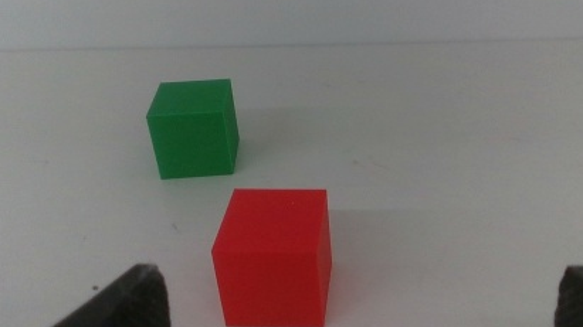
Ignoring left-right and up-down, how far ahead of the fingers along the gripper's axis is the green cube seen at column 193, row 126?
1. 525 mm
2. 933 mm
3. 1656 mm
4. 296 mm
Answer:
4
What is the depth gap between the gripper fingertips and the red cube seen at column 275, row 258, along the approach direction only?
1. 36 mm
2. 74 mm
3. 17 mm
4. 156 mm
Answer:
4
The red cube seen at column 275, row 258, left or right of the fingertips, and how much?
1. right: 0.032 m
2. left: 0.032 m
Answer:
2
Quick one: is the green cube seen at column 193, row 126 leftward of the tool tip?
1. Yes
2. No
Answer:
1
